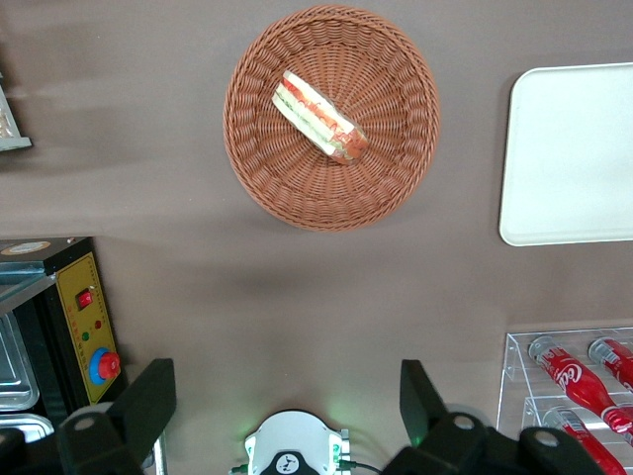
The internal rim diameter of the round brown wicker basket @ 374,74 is 27.5 centimeters.
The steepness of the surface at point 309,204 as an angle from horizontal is 47 degrees.
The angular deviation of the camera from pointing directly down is 17 degrees.
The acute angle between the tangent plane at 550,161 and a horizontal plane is 1 degree.
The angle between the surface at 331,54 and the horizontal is 1 degree.
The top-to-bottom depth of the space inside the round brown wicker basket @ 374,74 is 4.6 centimeters.
